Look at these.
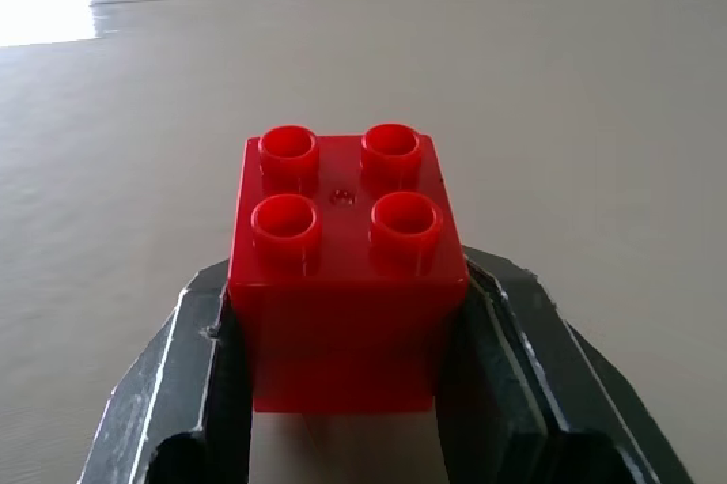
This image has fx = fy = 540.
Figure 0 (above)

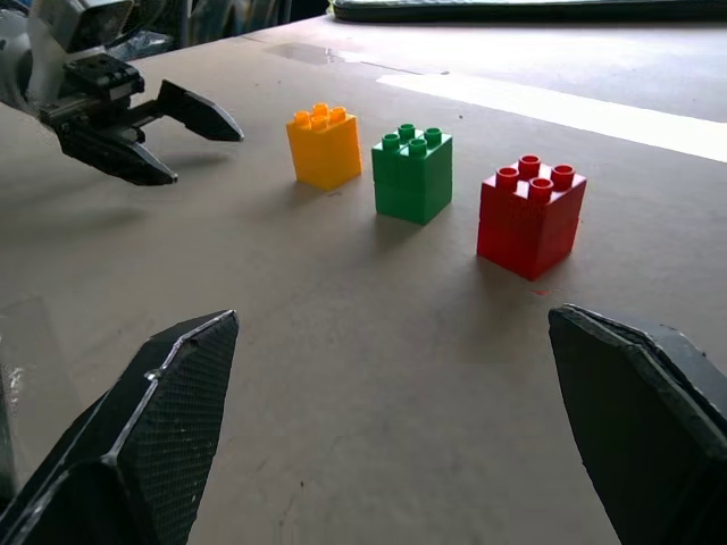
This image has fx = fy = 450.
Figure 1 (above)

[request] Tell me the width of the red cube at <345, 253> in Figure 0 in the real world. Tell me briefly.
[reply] The real width of the red cube at <345, 253> in Figure 0 is roughly 3.1 centimetres.
